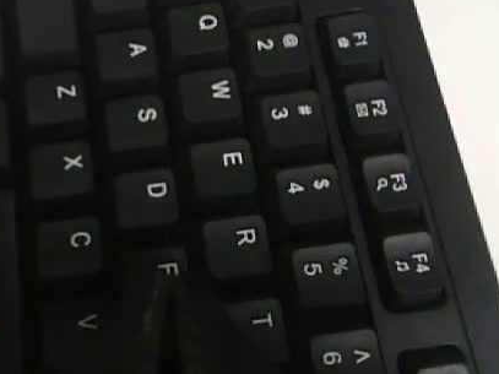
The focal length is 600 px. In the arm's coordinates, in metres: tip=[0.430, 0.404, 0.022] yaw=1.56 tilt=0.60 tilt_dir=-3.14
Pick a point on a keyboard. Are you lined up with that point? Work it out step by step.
Keyboard: at (139, 117)
Where the gripper would land if it went straight down: (166, 346)
Error right in the picture ≈ -0.008 m
Error up in the picture ≈ 0.054 m
Picture right, in the arm's axes = (cos(yaw), sin(yaw)) = (cos(1.56), sin(1.56)) = (0.011, 1.000)
Picture up, in the arm's axes = (-sin(yaw), cos(yaw)) = (-1.000, 0.011)
Move = error right · picture right + error up · picture up = -0.008 · (0.011, 1.000) + 0.054 · (-1.000, 0.011) = (-0.054, -0.007) m
Goal = tip + move = (0.430, 0.404) + (-0.054, -0.007) = (0.376, 0.397) m
Length of the move = √((-0.054)² + (-0.007)²) = 0.054 m
Lined up (within 0.02 m)? 0.054 ≥ 0.02, so no
